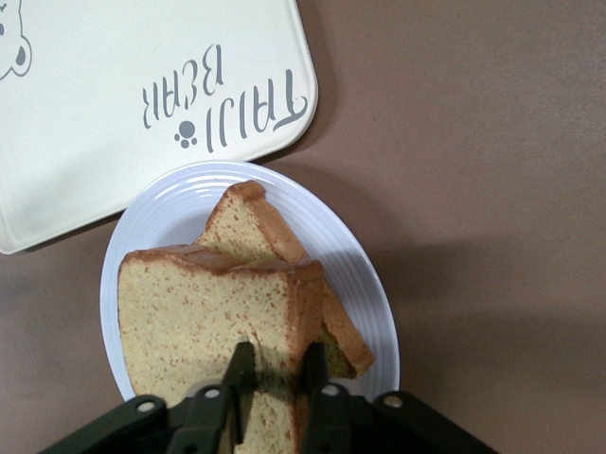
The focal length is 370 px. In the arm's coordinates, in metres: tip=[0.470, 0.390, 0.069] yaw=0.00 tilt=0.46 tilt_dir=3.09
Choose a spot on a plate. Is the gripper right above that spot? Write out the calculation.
Plate: pixel (169, 213)
Where the gripper would land: (281, 361)
Error right in the picture ≈ -0.105 m
Error up in the picture ≈ 0.064 m
Picture right, in the arm's axes = (cos(yaw), sin(yaw)) = (cos(0.00), sin(0.00)) = (1.000, 0.000)
Picture up, in the arm's axes = (-sin(yaw), cos(yaw)) = (0.000, 1.000)
Move = error right × picture right + error up × picture up = -0.105 × (1.000, 0.000) + 0.064 × (0.000, 1.000) = (-0.105, 0.064) m
Target = tip + move = (0.470, 0.390) + (-0.105, 0.064) = (0.365, 0.454) m
Length of the move = √((-0.105)² + 0.064²) = 0.123 m
Lined up (within 0.02 m)? 0.123 ≥ 0.02, so no
